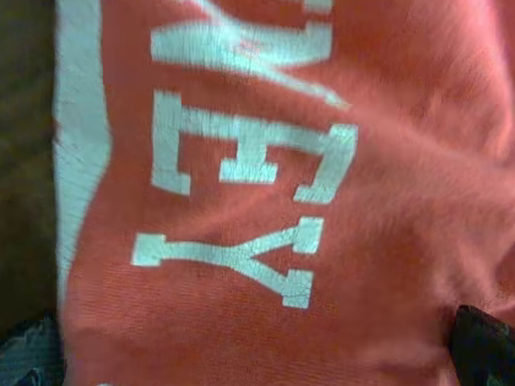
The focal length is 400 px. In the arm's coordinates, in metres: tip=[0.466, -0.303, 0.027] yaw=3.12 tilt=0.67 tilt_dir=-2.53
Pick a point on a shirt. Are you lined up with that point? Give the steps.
Shirt: at (359, 212)
Going straight down, the gripper lands at: (257, 329)
Error right in the picture ≈ 0.018 m
Error up in the picture ≈ 0.028 m
Picture right, in the arm's axes = (cos(yaw), sin(yaw)) = (cos(3.12), sin(3.12)) = (-1.000, 0.022)
Picture up, in the arm's axes = (-sin(yaw), cos(yaw)) = (-0.022, -1.000)
Move = error right · picture right + error up · picture up = 0.018 · (-1.000, 0.022) + 0.028 · (-0.022, -1.000) = (-0.019, -0.028) m
New position = tip + move = (0.466, -0.303) + (-0.019, -0.028) = (0.447, -0.331) m
Length of the move = √((-0.019)² + (-0.028)²) = 0.034 m
Lined up (within 0.02 m)? 0.034 ≥ 0.02, so no
